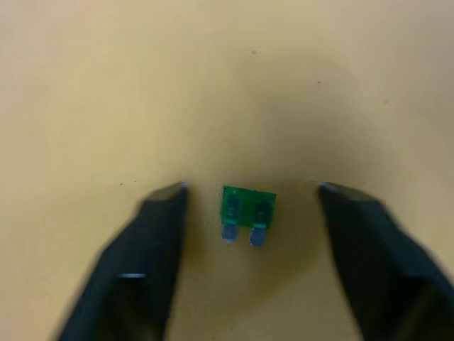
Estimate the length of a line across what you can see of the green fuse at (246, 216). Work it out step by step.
Physical size ≈ 1.8 cm
Endpoints: (221, 212), (272, 220)
Size in pixels = √((272 − 221)² + (220 − 212)²) = 52 px
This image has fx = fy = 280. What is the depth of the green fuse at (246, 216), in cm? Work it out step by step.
Depth = focal length × physical size / size in pixels = 280 × 1.8 / 52 = 9.7 cm
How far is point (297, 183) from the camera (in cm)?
10.6
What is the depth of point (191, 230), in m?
0.099
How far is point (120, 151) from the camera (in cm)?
10.8
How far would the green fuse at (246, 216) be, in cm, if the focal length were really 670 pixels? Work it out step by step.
Depth = focal length × physical size / size in pixels = 670 × 1.8 / 52 = 23.2 cm
